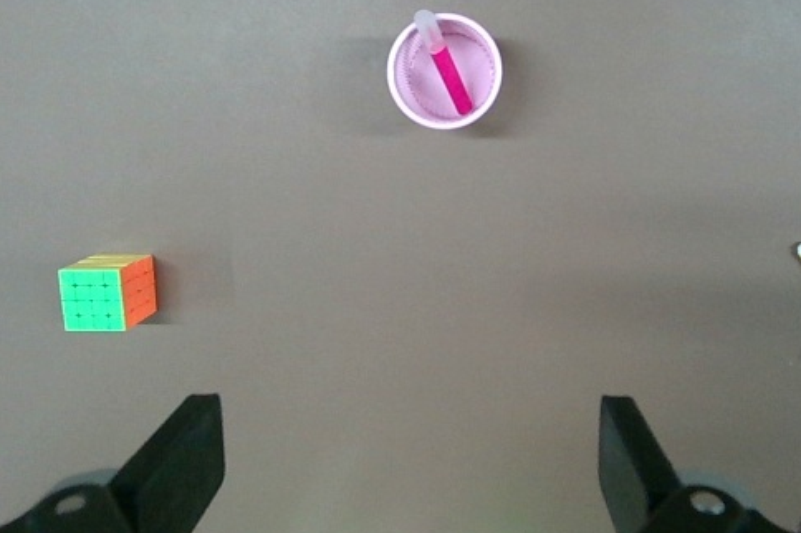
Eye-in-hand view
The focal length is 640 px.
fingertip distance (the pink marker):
38 cm
